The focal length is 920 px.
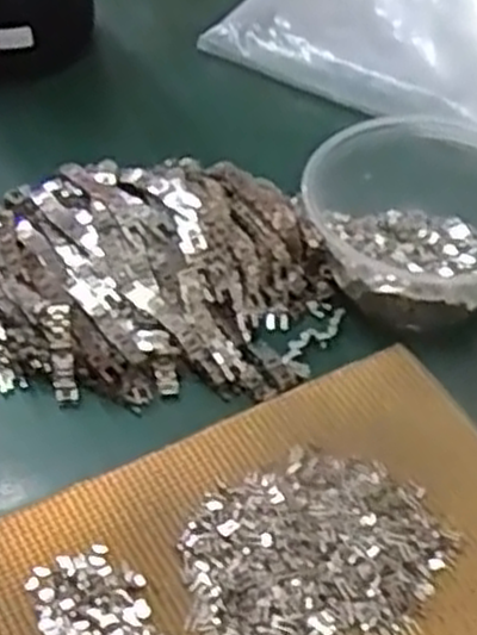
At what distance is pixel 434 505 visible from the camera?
0.44m

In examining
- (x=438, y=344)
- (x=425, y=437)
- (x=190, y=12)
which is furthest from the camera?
(x=190, y=12)

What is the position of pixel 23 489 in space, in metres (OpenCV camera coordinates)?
(-0.109, 0.086, 0.455)

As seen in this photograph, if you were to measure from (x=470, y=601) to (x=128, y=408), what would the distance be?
7.93 inches

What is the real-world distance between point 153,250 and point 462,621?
251mm

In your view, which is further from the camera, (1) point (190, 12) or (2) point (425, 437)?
(1) point (190, 12)

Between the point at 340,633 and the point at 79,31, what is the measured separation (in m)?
0.51

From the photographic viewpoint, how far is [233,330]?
1.681 feet

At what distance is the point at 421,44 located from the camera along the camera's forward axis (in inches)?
26.80

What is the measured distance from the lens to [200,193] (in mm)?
532

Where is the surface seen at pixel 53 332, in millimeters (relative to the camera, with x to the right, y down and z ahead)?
(-98, 9, 491)

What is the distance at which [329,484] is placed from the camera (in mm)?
437

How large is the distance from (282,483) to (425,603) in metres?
0.09

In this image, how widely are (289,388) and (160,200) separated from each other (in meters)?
0.13

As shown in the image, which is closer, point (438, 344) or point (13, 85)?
point (438, 344)

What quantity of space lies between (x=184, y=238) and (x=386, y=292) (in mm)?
113

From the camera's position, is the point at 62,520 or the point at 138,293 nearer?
the point at 62,520

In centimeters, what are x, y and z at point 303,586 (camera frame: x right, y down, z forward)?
(2.9, 11.9, 39.7)

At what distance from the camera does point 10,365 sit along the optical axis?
0.50 meters

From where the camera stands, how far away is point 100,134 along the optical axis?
733mm

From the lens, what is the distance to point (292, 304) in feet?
1.76

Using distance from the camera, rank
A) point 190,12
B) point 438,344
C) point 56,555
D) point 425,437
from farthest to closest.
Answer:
point 190,12
point 438,344
point 425,437
point 56,555

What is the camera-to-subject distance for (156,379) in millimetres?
494
